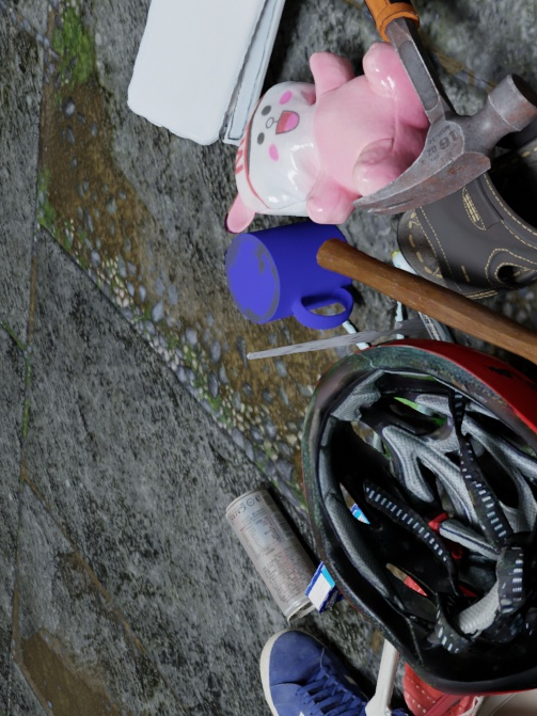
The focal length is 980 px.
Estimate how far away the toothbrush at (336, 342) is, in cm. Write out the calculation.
Edges: (247, 359), (423, 326)
Real span across the view ≈ 13.9 cm
Span in the image = √((423 − 247)² + (359 − 326)²) = 179 px
Distance = focal length × real span ÷ span in the image = 980 × 13.9 ÷ 179 = 76.1 cm
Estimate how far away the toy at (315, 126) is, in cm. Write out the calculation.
Edges: (225, 223), (406, 72)
Real span across the view ≈ 19.2 cm
Span in the image = √((406 − 225)² + (223 − 72)²) = 236 px
Distance = focal length × real span ÷ span in the image = 980 × 19.2 ÷ 236 = 79.7 cm
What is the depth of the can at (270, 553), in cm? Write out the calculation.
Edges: (242, 494), (311, 610)
Real span across the view ≈ 14.3 cm
Span in the image = √((311 − 242)² + (610 − 494)²) = 135 px
Distance = focal length × real span ÷ span in the image = 980 × 14.3 ÷ 135 = 103.8 cm
